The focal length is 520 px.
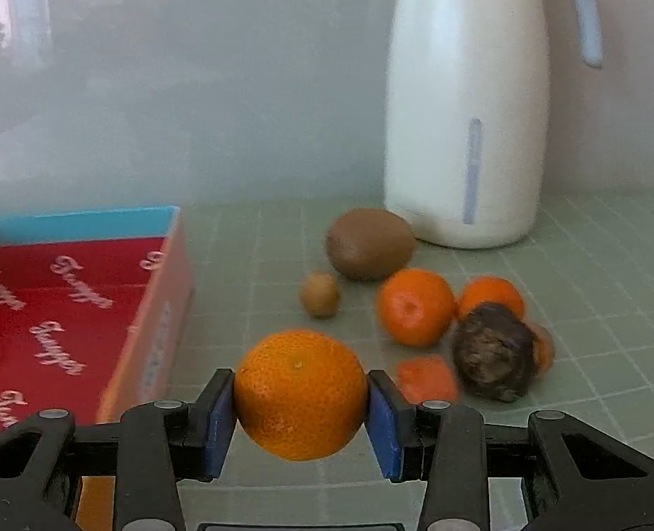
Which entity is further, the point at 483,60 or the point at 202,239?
the point at 202,239

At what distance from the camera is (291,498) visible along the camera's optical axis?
19.7 centimetres

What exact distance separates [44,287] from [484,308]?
290 millimetres

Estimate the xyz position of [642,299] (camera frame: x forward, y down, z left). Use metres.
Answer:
(0.314, 0.024, -0.219)

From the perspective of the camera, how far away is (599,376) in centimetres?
25.2

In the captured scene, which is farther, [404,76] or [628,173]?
[628,173]

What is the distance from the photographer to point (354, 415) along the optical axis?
123 mm

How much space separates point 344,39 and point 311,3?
0.043 metres

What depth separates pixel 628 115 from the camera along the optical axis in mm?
462

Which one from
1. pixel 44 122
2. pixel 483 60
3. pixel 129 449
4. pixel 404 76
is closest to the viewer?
pixel 129 449

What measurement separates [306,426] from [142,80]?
41.0cm

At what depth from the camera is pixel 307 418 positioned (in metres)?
0.118

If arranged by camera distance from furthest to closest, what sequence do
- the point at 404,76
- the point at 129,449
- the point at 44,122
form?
the point at 44,122
the point at 404,76
the point at 129,449

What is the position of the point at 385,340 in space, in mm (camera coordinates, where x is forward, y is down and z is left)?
(290, 42, -33)

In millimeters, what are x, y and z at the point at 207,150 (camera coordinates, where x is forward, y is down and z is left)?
(467, -107, 110)

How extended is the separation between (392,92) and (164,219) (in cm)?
18.8

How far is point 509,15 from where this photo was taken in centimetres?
31.0

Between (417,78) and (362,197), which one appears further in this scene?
(362,197)

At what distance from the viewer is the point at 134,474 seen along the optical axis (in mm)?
73

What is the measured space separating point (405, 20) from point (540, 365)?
0.809 ft

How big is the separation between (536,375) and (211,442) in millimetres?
188

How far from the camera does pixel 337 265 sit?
1.103ft

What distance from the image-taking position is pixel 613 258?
0.365 metres
